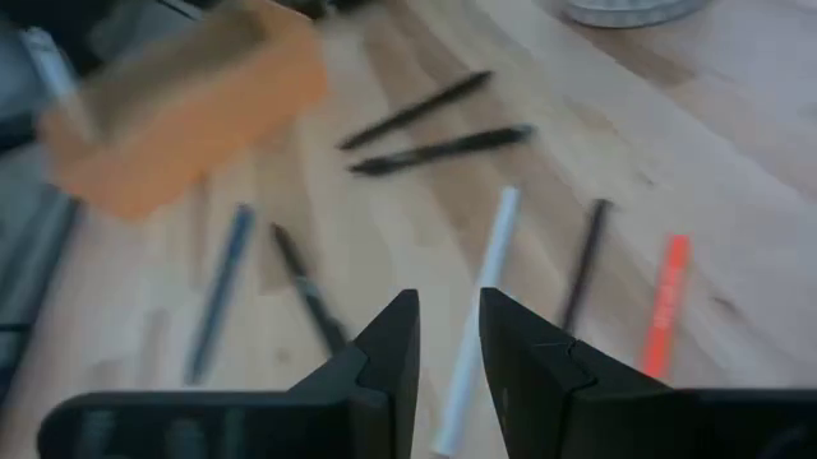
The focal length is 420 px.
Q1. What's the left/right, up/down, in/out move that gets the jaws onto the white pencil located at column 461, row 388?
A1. 1.5 centimetres to the right; 8.7 centimetres down; 6.7 centimetres forward

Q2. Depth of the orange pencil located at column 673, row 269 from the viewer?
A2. Around 20.8 centimetres

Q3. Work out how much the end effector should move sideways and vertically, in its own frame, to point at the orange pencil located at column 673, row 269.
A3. 12.2 centimetres to the right; 3.6 centimetres down

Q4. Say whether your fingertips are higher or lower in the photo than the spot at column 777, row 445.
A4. Higher

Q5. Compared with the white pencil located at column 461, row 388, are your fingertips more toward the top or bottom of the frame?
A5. Top

